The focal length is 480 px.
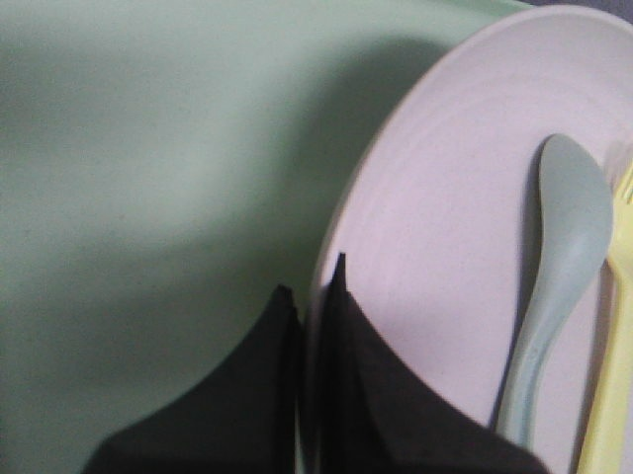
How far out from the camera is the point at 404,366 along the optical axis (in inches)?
3.40

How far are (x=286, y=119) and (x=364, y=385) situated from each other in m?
0.12

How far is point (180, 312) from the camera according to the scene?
0.15 m

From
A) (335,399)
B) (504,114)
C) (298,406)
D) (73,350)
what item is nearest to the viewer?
(335,399)

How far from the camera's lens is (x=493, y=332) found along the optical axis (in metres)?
0.19

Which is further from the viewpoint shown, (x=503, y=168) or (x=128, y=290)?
(x=503, y=168)

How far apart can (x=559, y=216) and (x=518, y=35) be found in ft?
0.25

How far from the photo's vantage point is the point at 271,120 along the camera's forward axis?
17.8 centimetres

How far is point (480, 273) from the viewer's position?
0.602 feet

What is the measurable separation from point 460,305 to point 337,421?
0.11m

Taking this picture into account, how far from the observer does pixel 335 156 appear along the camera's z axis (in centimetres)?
19.3

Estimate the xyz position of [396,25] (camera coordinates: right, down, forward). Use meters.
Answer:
(0.036, -0.088, 0.225)

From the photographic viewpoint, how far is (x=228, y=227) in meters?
0.16

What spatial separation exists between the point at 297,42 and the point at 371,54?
0.129 feet

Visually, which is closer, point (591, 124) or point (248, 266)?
point (248, 266)

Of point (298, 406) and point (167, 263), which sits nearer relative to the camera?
point (298, 406)

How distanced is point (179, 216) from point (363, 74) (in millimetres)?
104

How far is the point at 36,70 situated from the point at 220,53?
2.28 inches

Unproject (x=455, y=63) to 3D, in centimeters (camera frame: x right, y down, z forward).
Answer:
(4.2, -4.6, 14.8)

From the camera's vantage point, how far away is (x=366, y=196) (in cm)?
14.2

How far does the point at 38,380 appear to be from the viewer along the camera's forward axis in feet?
0.41

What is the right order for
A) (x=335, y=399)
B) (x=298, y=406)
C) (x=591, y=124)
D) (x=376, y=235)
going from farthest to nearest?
(x=591, y=124), (x=376, y=235), (x=298, y=406), (x=335, y=399)

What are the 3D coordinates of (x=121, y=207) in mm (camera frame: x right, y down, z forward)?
(-58, -2, 143)
